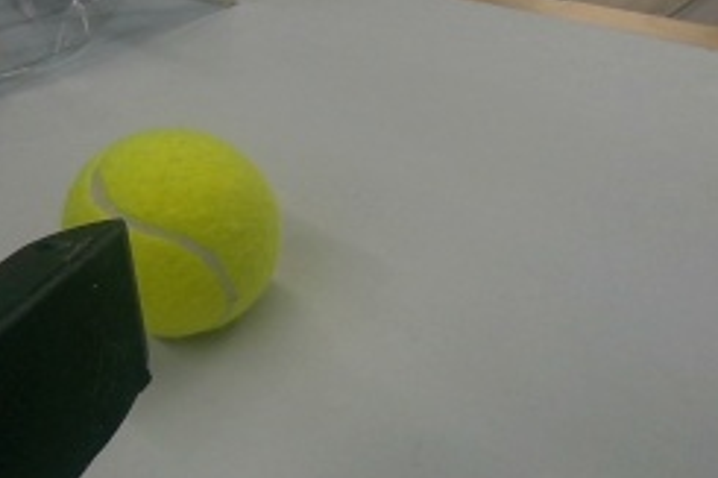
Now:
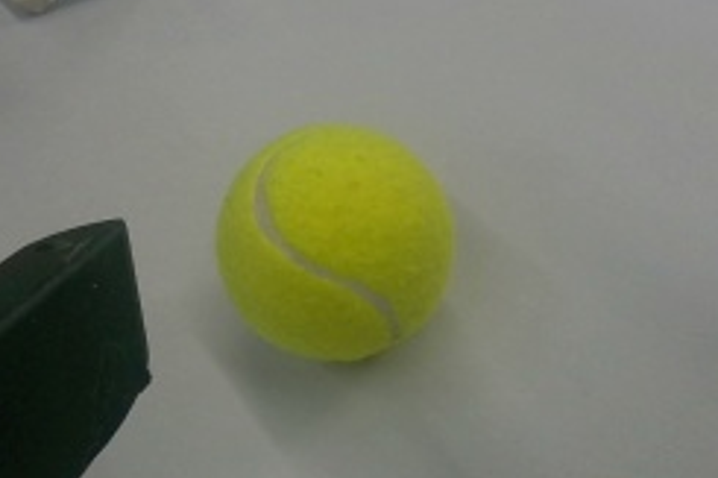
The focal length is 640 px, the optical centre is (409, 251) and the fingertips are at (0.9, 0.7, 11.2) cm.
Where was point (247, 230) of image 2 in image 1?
[84, 207]
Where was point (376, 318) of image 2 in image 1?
[206, 271]
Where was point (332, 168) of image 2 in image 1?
[157, 149]
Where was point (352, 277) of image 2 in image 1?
[179, 232]
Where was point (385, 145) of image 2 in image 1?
[207, 138]
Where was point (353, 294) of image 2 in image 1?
[181, 248]
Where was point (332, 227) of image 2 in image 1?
[158, 191]
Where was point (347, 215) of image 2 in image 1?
[171, 181]
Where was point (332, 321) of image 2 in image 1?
[165, 275]
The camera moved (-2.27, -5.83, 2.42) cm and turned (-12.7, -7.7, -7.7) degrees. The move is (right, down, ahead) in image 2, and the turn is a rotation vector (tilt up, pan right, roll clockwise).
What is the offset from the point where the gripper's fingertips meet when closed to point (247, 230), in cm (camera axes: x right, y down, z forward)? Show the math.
Same point in image 1: (84, 207)
Lens distortion: small
Without the rotation = (84, 207) rotated by (12.7, 7.7, 7.7) degrees = (192, 29)
Shift in y = 29 − 230 = -201 px
Pixels from centre = 29 − 251 = -222 px
Depth = (focal length × move down − pixels from centre × move ahead) ÷ shift = (640 × (-5.83) − (-222) × 2.42) ÷ (-201) = (-3731.2 − (-537.24)) ÷ (-201) = -3193.96 ÷ (-201) = 15.9 cm
Right of the camera = (x − centre x) × depth ÷ focal length = (247 − 409) × 15.9 ÷ 640 = -4.0 cm
Down from the camera = (y − centre y) × depth ÷ focal length = (230 − 251) × 15.9 ÷ 640 = -0.5 cm
From the fingertips = (right, down, depth) − fingertips = (-4.0, -0.5, 15.9) − (0.9, 0.7, 11.2) = (-4.9, -1.2, 4.7) cm
Between the fingers? no
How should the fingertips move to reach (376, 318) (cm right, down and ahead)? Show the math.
Same point in image 1: (206, 271)
Lens distortion: small
Without the rotation = (206, 271) rotated by (12.7, 7.7, 7.7) degrees = (303, 108)
Shift in y = 108 − 318 = -210 px
Pixels from centre = 108 − 251 = -143 px
Depth = (focal length × move down − pixels from centre × move ahead) ÷ shift = (640 × (-5.83) − (-143) × 2.42) ÷ (-210) = (-3731.2 − (-346.06)) ÷ (-210) = -3385.14 ÷ (-210) = 16.1 cm
Right of the camera = (x − centre x) × depth ÷ focal length = (376 − 409) × 16.1 ÷ 640 = -0.8 cm
Down from the camera = (y − centre y) × depth ÷ focal length = (318 − 251) × 16.1 ÷ 640 = 1.7 cm
From the fingertips = (right, down, depth) − fingertips = (-0.8, 1.7, 16.1) − (0.9, 0.7, 11.2) = (-1.7, 1.0, 4.9) cm
Between the fingers? no
